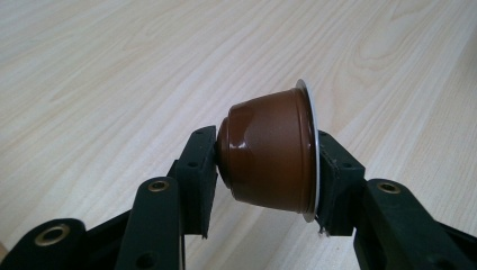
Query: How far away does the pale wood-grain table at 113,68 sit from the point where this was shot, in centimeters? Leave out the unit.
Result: 21
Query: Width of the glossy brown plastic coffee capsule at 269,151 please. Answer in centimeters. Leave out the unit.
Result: 4
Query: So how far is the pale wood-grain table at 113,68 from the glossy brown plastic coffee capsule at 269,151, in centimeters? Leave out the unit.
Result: 19
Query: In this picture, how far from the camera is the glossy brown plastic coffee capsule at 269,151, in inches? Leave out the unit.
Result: 3
